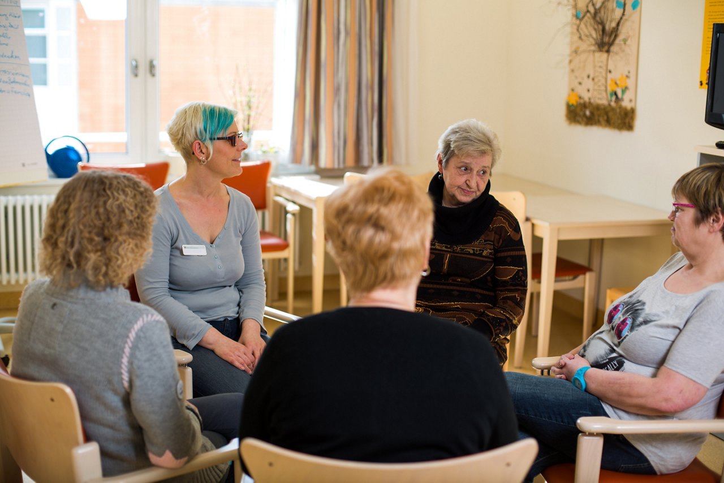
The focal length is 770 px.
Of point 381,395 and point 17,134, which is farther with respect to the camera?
point 17,134

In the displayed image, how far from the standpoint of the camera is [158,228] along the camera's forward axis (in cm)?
227

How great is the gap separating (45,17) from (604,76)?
3.27 metres

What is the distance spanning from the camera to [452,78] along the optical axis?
5238 mm

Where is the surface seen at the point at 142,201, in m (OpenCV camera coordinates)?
(-0.43, -0.08, 1.51)

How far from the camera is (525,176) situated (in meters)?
5.21

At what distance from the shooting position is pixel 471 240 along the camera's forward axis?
2373 millimetres

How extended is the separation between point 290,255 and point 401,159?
1.10 meters

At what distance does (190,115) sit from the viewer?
7.98ft

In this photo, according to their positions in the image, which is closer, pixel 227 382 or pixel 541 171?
pixel 227 382

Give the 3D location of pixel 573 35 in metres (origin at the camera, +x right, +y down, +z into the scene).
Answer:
(1.25, -1.21, 4.53)

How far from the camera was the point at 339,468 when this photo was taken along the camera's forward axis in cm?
112

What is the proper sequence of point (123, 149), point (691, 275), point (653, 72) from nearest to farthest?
point (691, 275)
point (653, 72)
point (123, 149)

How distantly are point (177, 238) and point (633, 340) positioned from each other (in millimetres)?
1311

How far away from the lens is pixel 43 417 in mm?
1427

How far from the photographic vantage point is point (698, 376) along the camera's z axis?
1682 millimetres

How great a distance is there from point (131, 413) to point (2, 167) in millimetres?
2196

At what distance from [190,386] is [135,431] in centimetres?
54

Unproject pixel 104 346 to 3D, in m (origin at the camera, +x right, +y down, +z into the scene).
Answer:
(-0.47, 0.19, 1.41)

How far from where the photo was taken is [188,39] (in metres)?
4.86

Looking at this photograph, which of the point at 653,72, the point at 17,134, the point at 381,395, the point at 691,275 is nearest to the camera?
the point at 381,395

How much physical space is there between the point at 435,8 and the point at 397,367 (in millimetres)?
4269
